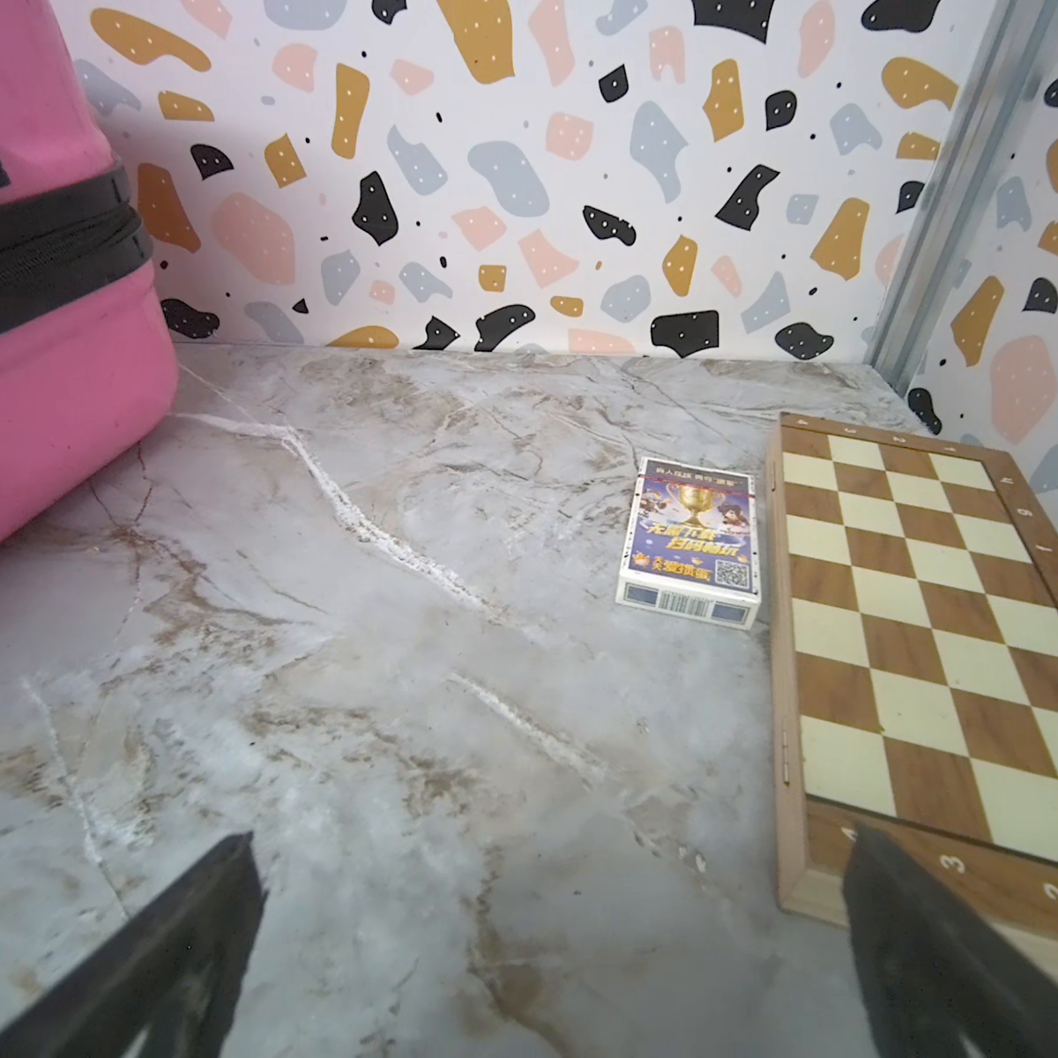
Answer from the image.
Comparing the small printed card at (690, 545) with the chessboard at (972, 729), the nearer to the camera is the chessboard.
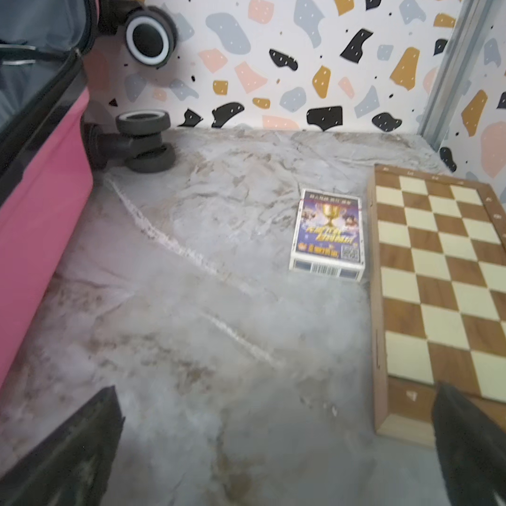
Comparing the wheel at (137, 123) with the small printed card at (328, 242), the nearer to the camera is the small printed card.
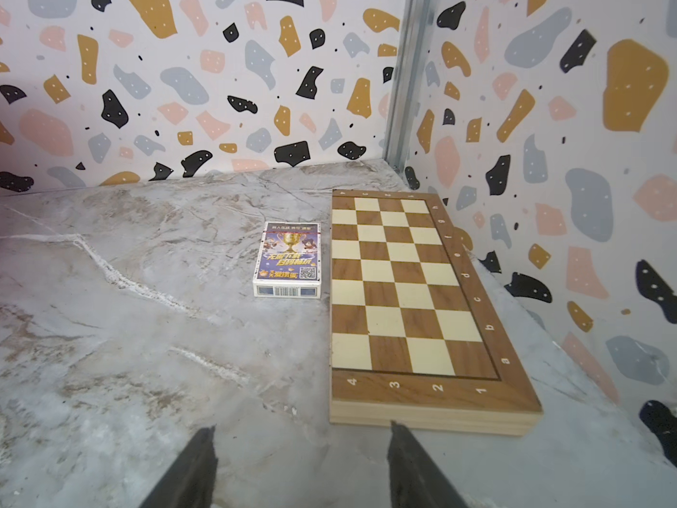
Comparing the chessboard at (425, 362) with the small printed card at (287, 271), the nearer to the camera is the chessboard.
